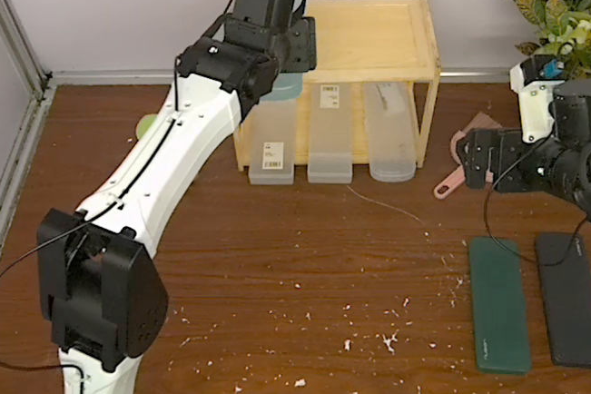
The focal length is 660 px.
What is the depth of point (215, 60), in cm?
64.7
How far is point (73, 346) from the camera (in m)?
0.579
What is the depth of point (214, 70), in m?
0.640
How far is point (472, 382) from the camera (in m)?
0.876
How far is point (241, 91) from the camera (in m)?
0.631
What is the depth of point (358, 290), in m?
0.965
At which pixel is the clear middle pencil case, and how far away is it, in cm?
(329, 107), 113.4 cm
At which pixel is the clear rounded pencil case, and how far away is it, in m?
(389, 108), 1.146 m
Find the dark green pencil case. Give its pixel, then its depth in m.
(498, 299), 0.947 m
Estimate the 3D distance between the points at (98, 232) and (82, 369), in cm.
13.2
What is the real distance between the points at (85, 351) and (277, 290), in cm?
40.9
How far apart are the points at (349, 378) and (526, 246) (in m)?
0.342
